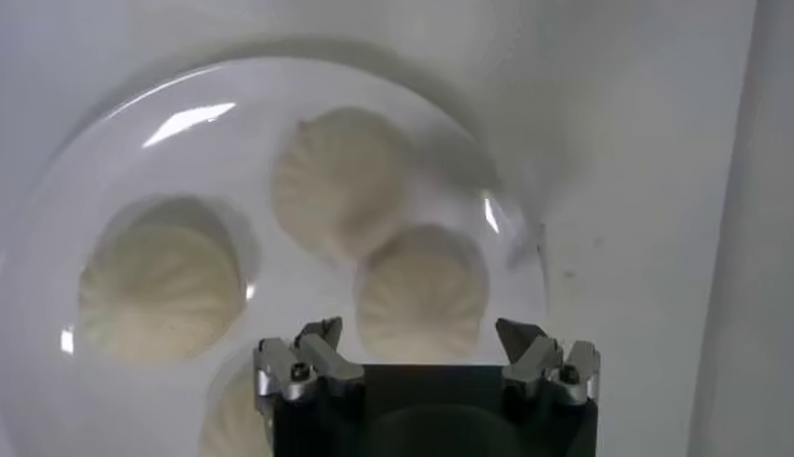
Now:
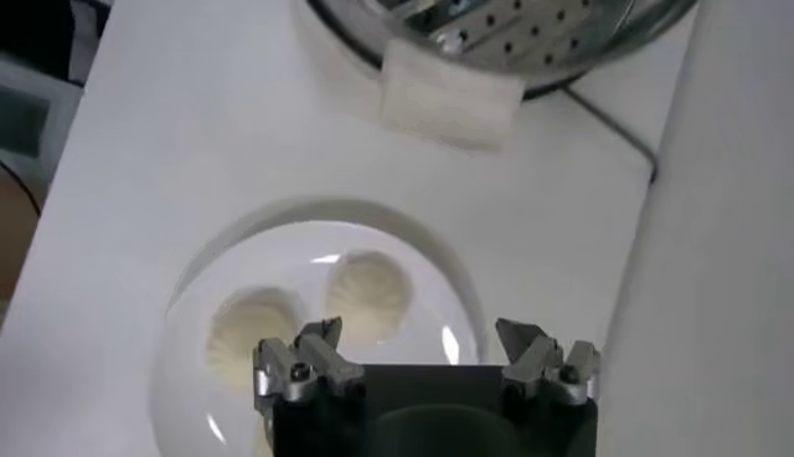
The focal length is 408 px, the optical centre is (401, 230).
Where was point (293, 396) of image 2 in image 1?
on the gripper
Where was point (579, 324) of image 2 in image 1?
[683, 188]
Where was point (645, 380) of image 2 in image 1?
out of view
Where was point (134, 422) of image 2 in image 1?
[4, 448]
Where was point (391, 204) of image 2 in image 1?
[355, 35]
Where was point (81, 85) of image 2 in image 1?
out of view
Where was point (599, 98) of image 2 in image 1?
out of view
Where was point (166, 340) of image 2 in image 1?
[13, 308]
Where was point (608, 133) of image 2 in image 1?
out of view
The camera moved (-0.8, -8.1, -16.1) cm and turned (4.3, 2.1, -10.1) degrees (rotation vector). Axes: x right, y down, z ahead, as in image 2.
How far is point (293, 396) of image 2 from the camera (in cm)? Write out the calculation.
Match in image 1: it moves with the camera, so can't triangulate
Depth by eye ≈ 13.8 cm
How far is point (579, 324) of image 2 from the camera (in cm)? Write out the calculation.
Match in image 1: (683, 188)
Lens distortion: small
With the camera's turn undone = (683, 188) rotated by (-4.3, -2.1, 10.1) degrees = (662, 267)
Parallax in x = 662 - 579 = 83 px
Pixels from centre = 662 - 401 = 261 px
Depth = (focal length × move right - pixels from centre × move ahead) / parallax = (408 × (-0.8) - 261 × (-16.1)) / 83 = (-326.4 - (-4202.1)) / 83 = 3875.7 / 83 = 46.7 cm
